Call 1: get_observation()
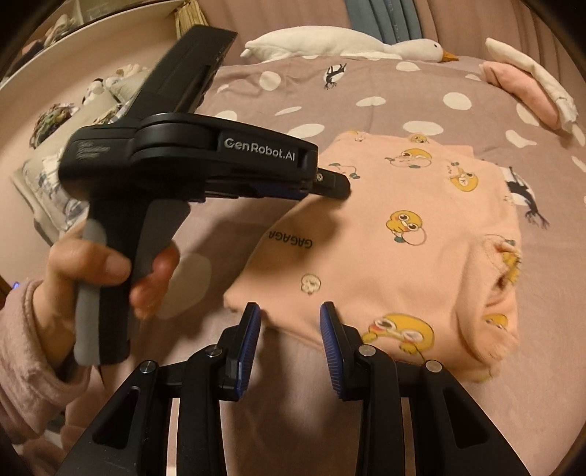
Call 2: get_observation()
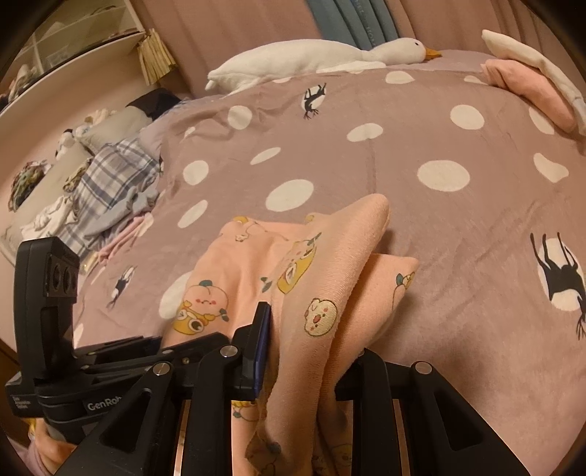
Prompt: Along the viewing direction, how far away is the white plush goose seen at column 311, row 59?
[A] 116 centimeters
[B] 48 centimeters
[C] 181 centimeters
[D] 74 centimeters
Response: B

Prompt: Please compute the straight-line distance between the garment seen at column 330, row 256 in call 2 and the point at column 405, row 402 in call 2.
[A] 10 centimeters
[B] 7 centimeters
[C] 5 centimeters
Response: B

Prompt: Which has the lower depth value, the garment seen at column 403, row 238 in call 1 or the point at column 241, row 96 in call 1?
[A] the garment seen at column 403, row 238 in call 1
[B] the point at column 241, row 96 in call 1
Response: A

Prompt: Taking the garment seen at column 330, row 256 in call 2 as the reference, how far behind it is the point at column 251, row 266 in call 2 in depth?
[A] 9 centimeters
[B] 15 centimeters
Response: A

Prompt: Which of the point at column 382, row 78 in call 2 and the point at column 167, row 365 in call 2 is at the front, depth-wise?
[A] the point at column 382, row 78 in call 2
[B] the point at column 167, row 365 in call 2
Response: B

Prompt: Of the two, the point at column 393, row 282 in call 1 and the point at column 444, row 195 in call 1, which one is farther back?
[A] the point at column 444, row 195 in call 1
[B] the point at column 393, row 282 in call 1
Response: A

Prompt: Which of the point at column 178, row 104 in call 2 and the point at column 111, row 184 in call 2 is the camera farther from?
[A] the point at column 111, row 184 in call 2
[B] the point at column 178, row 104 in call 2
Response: B

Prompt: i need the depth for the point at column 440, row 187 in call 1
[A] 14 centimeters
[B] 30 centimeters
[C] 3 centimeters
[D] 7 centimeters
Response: A

